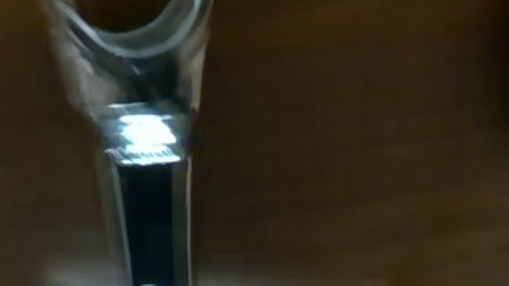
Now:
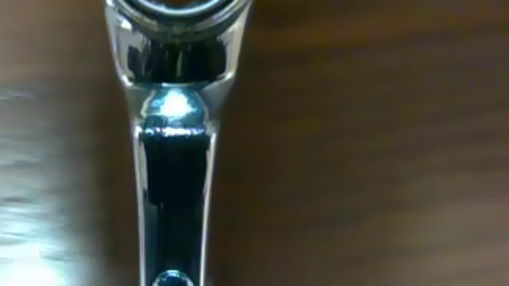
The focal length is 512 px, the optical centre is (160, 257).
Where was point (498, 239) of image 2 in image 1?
[400, 240]
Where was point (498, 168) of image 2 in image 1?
[396, 174]
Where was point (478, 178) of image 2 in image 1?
[378, 183]
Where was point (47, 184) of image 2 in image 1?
out of view
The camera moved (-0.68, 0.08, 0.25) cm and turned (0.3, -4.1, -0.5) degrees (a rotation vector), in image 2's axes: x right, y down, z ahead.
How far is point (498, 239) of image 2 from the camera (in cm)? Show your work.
In image 1: (400, 240)
Lens distortion: small
Corrected for the turn = (400, 240) rotated by (-0.3, 4.1, 0.5) degrees = (446, 244)
Shift in x = 446 - 498 = -52 px
Pixels from centre = 446 - 160 = 286 px
Depth = (focal length × move right - pixels from centre × move ahead) / shift = (512 × (-0.68) - 286 × 0.25) / (-52) = (-348.16 - 71.5) / (-52) = -419.66 / (-52) = 8.1 cm
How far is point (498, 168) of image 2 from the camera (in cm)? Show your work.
In image 1: (396, 174)
Lens distortion: small
Corrected for the turn = (396, 174) rotated by (-0.3, 4.1, 0.5) degrees = (443, 176)
Shift in x = 443 - 498 = -55 px
Pixels from centre = 443 - 160 = 283 px
Depth = (focal length × move right - pixels from centre × move ahead) / shift = (512 × (-0.68) - 283 × 0.25) / (-55) = (-348.16 - 70.75) / (-55) = -418.91 / (-55) = 7.6 cm
